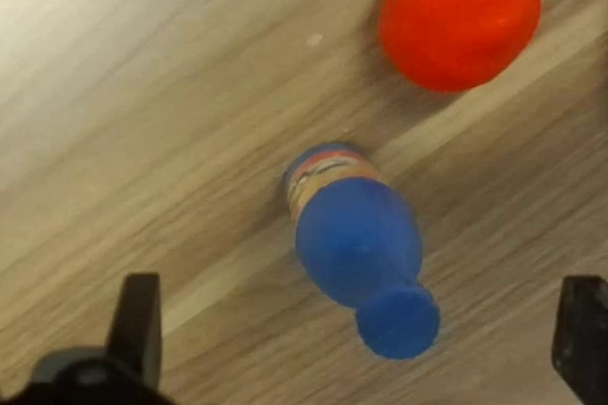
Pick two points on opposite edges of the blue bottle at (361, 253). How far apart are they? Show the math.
Real size ≈ 3.0 cm
Edge pixels: (320, 288), (411, 212)
Size in the image = √((411 - 320)² + (288 - 212)²) = 119 px
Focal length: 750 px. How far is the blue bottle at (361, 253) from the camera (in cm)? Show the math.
Depth = focal length · real size / size in the image = 750 · 3.0 / 119 = 18.9 cm
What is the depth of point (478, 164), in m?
0.258
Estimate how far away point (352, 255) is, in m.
0.181
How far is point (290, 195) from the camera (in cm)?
24.5
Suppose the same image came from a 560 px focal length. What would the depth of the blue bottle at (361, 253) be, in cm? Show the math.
Depth = focal length · real size / size in the image = 560 · 3.0 / 119 = 14.1 cm
